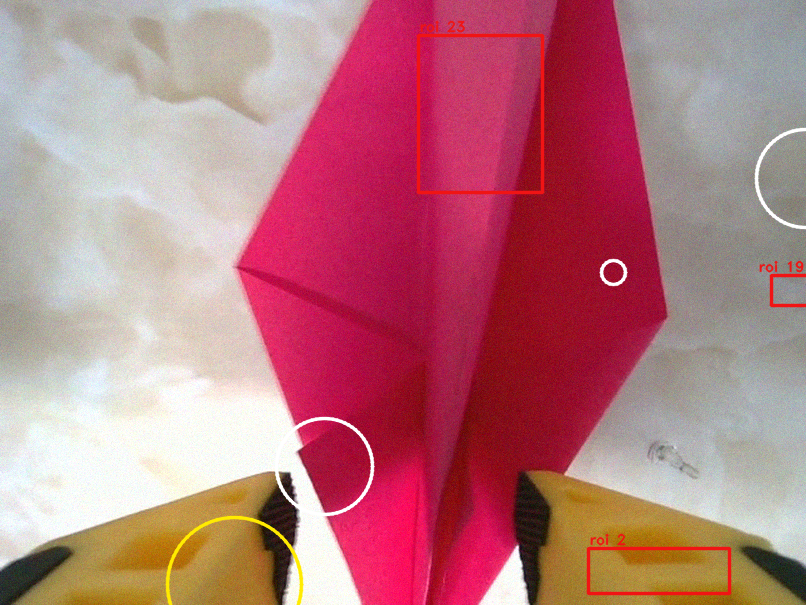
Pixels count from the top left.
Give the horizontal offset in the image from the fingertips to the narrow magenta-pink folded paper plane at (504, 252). That's 2.5 centimeters to the right.
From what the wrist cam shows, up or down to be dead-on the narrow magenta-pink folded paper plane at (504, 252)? Camera frame says up.
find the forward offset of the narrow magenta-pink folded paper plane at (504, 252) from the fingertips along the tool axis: It's 5.1 centimeters.
